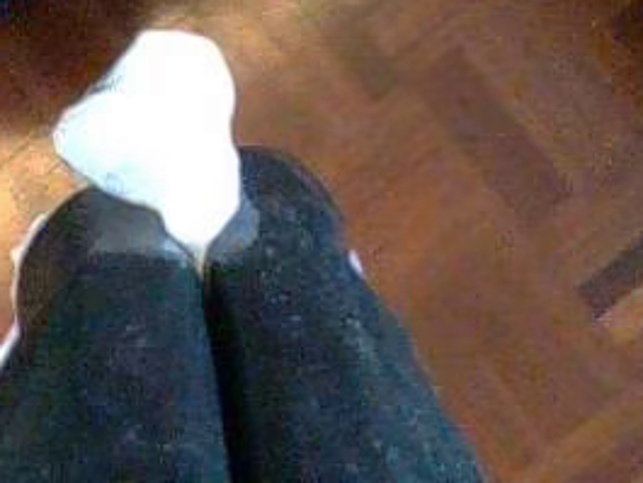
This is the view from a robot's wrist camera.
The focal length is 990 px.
distance from camera to the white tissue @ (154, 132)? A rough figure will do. -> Approximately 7 cm
So how far is point (435, 239) from point (573, 83)? A rough figure will do. -> Approximately 13 cm
What's the 3D distance the white tissue @ (154, 132) to point (481, 355)? A rough figure will do. -> Approximately 60 cm
I want to know how far point (622, 207) is from the camera. A rough figure will do. -> Approximately 66 cm
Need depth of point (435, 239) from the camera. A rough figure will do. -> Approximately 65 cm
Answer this for the image: point (433, 188) closer to the camera than point (93, 304)? -> No
How far from the camera would you say point (481, 355) is? A rough figure will do. -> Approximately 65 cm
